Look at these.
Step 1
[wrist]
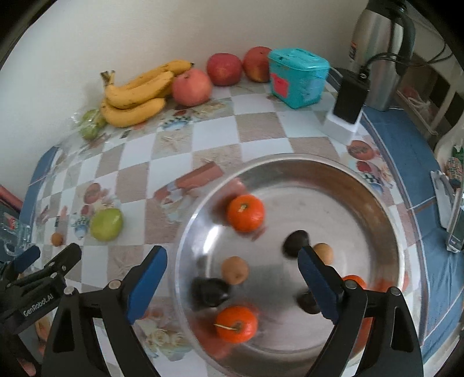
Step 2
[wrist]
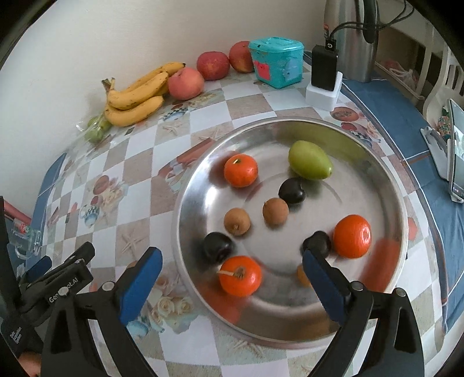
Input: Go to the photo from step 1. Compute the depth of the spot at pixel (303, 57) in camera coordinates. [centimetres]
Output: 18.5 cm from the camera.
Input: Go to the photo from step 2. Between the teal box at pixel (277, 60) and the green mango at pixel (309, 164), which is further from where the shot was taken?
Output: The teal box is more distant.
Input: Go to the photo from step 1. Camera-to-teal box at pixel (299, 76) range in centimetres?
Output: Roughly 19.7 cm from the viewpoint.
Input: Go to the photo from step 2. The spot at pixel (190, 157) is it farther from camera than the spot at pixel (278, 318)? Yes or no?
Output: yes
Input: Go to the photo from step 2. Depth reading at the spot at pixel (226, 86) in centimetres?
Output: Its depth is about 30.6 cm.
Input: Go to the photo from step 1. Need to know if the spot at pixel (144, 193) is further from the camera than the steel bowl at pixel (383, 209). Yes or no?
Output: yes
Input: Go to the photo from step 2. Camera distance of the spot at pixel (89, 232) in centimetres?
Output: 23.5 cm or so.
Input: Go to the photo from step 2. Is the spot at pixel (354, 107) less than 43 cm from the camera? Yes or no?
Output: yes
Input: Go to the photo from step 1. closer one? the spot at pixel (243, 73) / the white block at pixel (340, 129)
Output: The white block at pixel (340, 129), I think.
